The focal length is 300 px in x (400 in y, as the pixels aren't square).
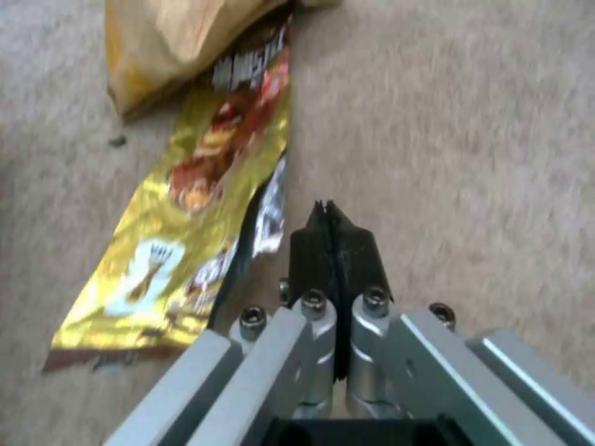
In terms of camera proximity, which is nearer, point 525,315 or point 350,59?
point 525,315

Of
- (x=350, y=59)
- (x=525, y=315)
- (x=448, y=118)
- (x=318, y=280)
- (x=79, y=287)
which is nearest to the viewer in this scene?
(x=318, y=280)

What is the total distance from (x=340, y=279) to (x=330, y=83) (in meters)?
0.134

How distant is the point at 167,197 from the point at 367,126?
12.1cm

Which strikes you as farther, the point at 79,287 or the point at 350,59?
the point at 350,59

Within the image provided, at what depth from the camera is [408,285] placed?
0.147 meters

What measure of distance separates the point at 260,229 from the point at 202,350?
0.057m

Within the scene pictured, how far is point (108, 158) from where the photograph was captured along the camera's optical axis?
196 mm

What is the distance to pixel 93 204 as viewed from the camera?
0.182 meters

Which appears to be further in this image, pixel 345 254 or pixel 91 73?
pixel 91 73

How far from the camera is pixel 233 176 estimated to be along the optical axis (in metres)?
0.147

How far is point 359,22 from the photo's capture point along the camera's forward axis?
0.230m

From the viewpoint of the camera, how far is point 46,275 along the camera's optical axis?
0.544 feet

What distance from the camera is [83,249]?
170mm

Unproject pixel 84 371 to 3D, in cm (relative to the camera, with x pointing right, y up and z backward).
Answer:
(-10.2, -5.3, -14.4)

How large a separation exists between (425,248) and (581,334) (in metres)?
0.069

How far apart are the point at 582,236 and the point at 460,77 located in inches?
3.86

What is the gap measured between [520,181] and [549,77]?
0.071m

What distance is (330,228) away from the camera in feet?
0.413

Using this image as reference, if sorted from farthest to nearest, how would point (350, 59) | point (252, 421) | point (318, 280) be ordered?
point (350, 59) → point (318, 280) → point (252, 421)

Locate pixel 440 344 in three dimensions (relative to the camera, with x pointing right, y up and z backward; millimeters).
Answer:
(33, -21, -70)

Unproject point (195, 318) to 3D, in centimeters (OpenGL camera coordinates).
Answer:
(-3.6, -2.5, -10.8)

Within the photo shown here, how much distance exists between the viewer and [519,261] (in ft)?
0.483
